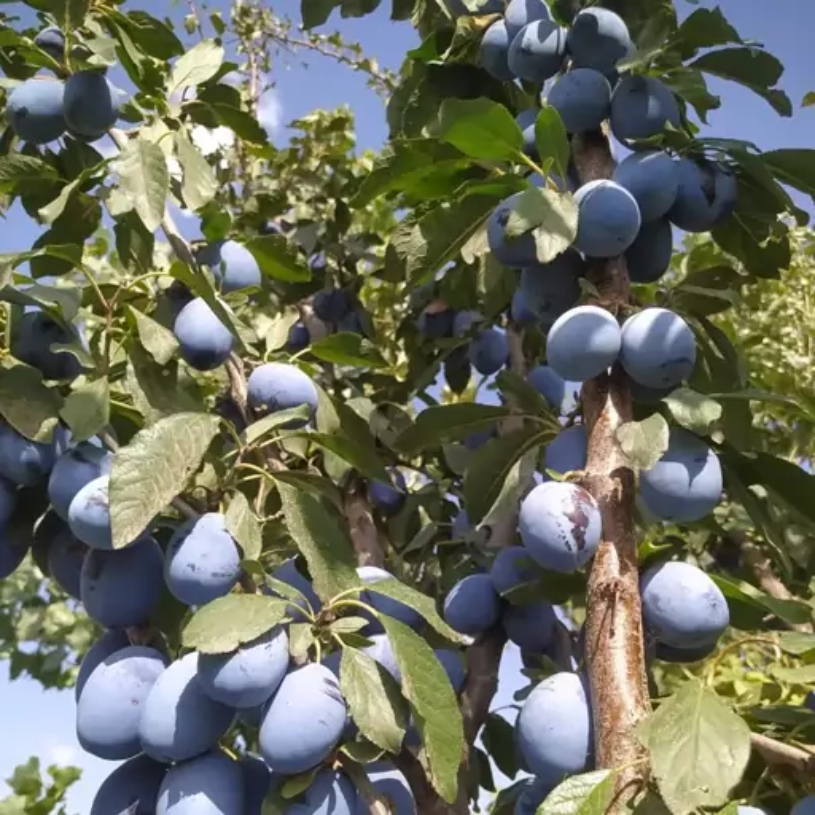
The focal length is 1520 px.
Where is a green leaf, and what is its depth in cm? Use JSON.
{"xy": [430, 705], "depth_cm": 64.2}
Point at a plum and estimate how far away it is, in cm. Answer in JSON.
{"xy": [116, 702], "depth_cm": 65.7}
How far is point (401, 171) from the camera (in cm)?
82.0
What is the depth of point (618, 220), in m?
0.729
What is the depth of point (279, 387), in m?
0.791
